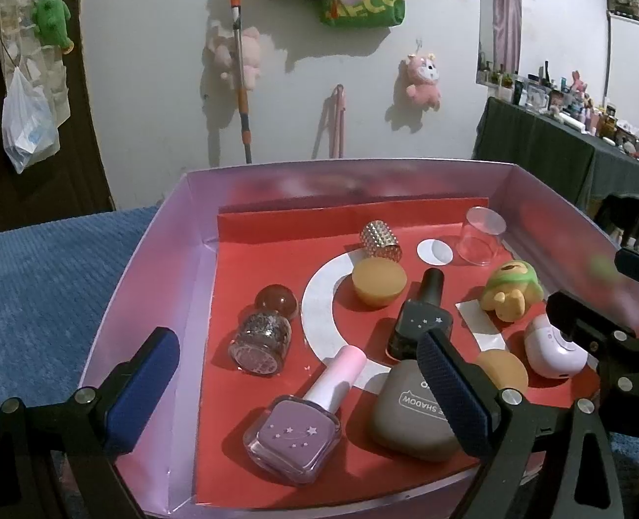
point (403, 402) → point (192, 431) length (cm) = 10.4
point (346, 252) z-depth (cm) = 24.4
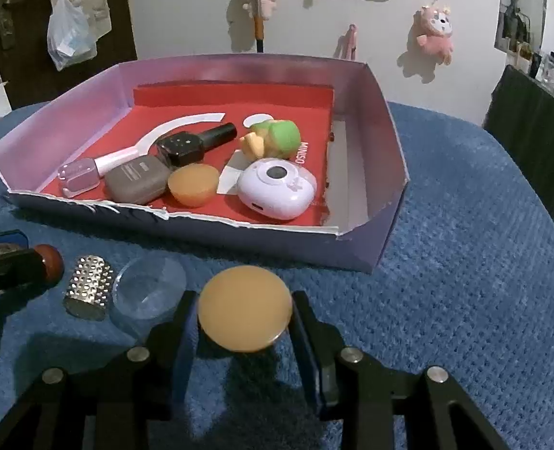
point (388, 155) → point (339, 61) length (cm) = 17.3
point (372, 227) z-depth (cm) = 13.9
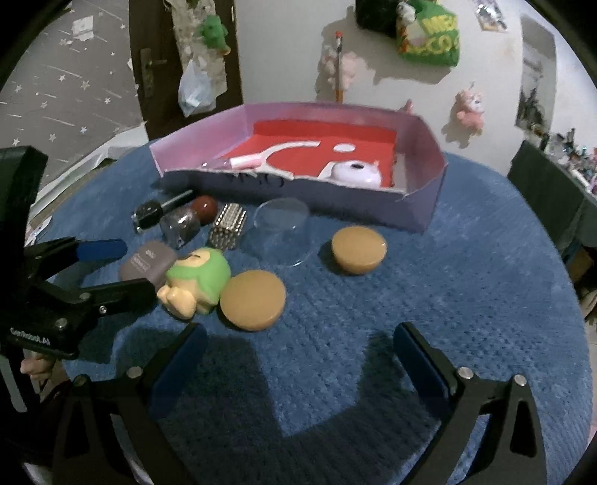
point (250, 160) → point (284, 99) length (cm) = 127.6
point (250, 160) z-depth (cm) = 26.9
